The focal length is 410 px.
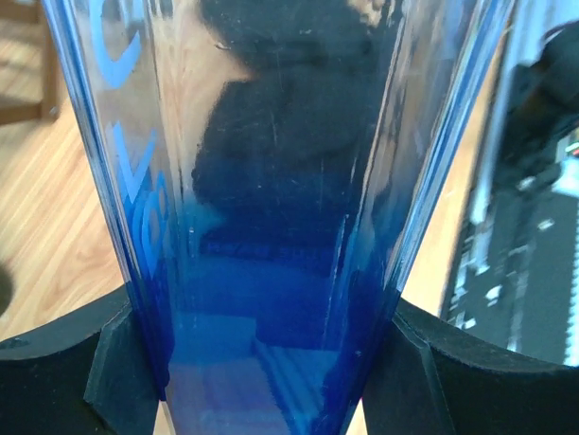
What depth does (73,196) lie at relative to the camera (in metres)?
0.46

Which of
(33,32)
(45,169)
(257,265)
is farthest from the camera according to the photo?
(33,32)

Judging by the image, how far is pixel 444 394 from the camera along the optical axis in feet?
0.23

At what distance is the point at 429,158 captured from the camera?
68 mm

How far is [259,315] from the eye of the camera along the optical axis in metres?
0.09

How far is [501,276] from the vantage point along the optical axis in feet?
1.50

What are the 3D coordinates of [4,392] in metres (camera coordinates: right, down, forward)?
(-0.036, 0.022, 0.049)

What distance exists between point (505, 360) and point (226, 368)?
0.192 ft

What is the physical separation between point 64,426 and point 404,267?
68 mm

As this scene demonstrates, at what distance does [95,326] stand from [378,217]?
62 mm

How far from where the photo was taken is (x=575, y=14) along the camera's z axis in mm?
626

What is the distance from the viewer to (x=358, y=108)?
0.06 metres

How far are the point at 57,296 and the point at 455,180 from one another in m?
0.47

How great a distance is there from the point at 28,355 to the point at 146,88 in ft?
0.15

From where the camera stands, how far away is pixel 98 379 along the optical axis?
0.08m

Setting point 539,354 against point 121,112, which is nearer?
point 121,112

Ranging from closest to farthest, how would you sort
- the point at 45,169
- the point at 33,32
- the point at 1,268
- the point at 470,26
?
the point at 470,26 → the point at 1,268 → the point at 45,169 → the point at 33,32

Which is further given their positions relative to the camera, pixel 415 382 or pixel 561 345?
pixel 561 345

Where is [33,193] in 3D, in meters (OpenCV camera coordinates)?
(-0.298, -0.028, 0.454)

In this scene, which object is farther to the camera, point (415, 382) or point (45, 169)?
point (45, 169)

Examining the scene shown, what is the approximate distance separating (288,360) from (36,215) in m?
0.45

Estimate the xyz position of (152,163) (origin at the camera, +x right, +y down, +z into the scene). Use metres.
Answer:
(-0.023, -0.009, 0.068)

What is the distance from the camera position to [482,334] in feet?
1.41
